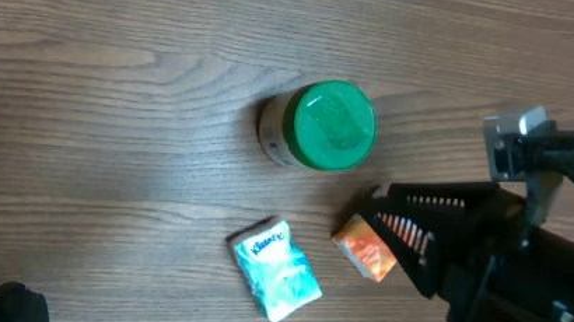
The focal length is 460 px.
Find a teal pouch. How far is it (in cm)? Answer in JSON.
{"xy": [272, 261], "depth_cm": 36.8}
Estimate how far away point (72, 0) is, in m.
0.358
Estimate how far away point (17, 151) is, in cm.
34.7
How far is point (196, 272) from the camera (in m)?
0.384
